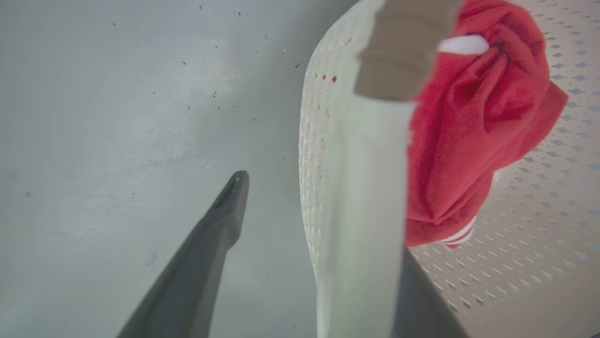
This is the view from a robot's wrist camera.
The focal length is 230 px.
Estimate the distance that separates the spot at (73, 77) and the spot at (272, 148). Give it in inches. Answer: 6.2 inches.
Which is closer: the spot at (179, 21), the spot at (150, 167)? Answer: The spot at (179, 21).
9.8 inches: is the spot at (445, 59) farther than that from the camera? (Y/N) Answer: N.
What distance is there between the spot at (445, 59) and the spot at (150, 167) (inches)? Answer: 8.8 inches.
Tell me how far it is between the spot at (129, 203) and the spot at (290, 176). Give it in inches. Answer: 5.7 inches.
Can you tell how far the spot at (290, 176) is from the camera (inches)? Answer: 8.4 inches.
